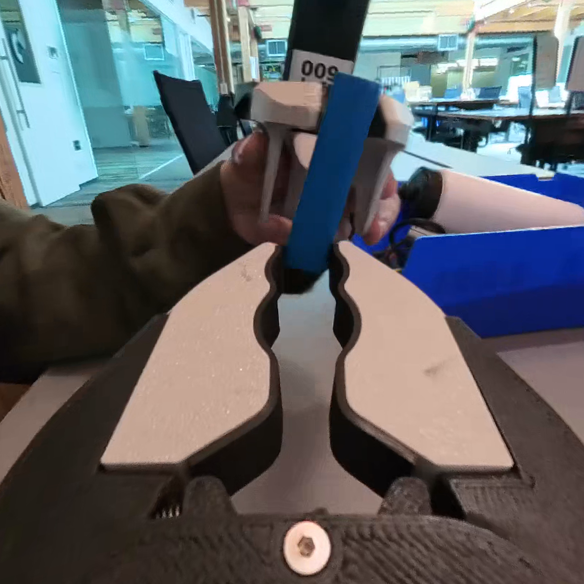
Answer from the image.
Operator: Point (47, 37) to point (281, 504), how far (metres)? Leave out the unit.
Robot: 5.702
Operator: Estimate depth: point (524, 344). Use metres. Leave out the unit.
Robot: 0.330
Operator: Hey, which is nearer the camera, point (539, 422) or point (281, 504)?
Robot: point (539, 422)
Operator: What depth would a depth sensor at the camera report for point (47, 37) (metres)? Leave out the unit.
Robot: 4.317
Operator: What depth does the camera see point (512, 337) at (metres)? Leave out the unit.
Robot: 0.342
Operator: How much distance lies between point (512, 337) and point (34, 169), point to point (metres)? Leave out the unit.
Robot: 4.830
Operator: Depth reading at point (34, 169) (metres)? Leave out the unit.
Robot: 4.063
